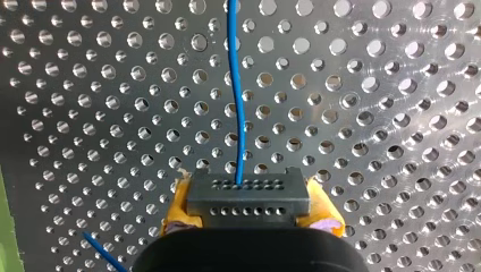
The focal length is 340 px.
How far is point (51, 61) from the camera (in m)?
0.223
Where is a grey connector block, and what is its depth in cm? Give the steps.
Pixel: (264, 203)
Endpoints: (187, 197), (307, 197)
Span in the image = 307 − 187 = 120 px
Real span ≈ 4.2 cm
Depth = focal length × real span / span in the image = 340 × 4.2 / 120 = 11.9 cm
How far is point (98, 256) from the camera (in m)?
0.285
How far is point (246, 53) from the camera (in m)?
0.201
